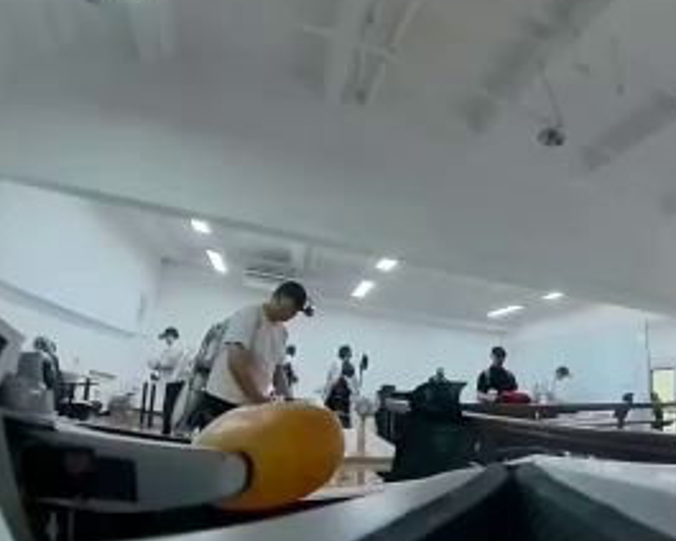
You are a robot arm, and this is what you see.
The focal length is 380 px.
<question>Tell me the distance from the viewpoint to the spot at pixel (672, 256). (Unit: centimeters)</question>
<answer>Somewhere near 362.9 centimeters.</answer>
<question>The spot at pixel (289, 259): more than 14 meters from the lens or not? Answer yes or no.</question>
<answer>No.</answer>
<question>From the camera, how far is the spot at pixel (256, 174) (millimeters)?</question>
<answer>Estimated at 3260 millimeters.</answer>
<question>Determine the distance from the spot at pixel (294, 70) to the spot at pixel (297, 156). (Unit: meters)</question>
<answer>About 0.770 meters apart.</answer>
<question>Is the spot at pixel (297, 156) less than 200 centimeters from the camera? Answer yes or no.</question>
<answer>No.</answer>
